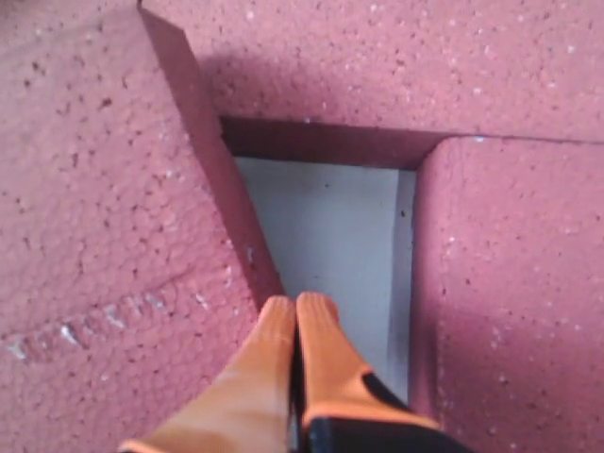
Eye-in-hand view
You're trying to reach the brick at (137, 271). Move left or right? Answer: left
